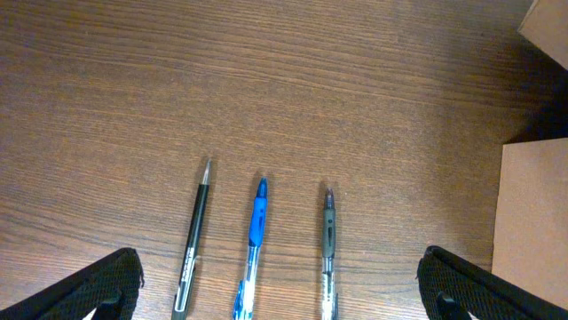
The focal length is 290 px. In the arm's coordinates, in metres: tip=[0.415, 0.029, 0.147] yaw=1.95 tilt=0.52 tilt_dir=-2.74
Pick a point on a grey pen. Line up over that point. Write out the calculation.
Grey pen: pixel (188, 267)
Spot straight below the gripper: (286, 210)
Gap right in the image ≈ -0.083 m
Gap up in the image ≈ -0.048 m
Image right, in the arm's axes = (cos(yaw), sin(yaw)) = (cos(1.95), sin(1.95)) = (-0.370, 0.929)
Image up, in the arm's axes = (-sin(yaw), cos(yaw)) = (-0.929, -0.370)
Move = gap right × image right + gap up × image up = -0.083 × (-0.370, 0.929) + (-0.048) × (-0.929, -0.370) = (0.075, -0.059) m
New position = tip + move = (0.415, 0.029) + (0.075, -0.059) = (0.490, -0.030) m
Length of the move = √(0.075² + (-0.059)²) = 0.095 m
Already lined up (within 0.02 m)? 0.095 ≥ 0.02, so no
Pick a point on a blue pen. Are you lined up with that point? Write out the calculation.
Blue pen: pixel (245, 294)
Spot straight below the gripper: (286, 210)
Gap right in the image ≈ -0.034 m
Gap up in the image ≈ -0.070 m
Image right, in the arm's axes = (cos(yaw), sin(yaw)) = (cos(1.95), sin(1.95)) = (-0.370, 0.929)
Image up, in the arm's axes = (-sin(yaw), cos(yaw)) = (-0.929, -0.370)
Move = gap right × image right + gap up × image up = -0.034 × (-0.370, 0.929) + (-0.070) × (-0.929, -0.370) = (0.078, -0.006) m
New position = tip + move = (0.415, 0.029) + (0.078, -0.006) = (0.493, 0.023) m
Length of the move = √(0.078² + (-0.006)²) = 0.078 m
Lined up (within 0.02 m)? 0.078 ≥ 0.02, so no
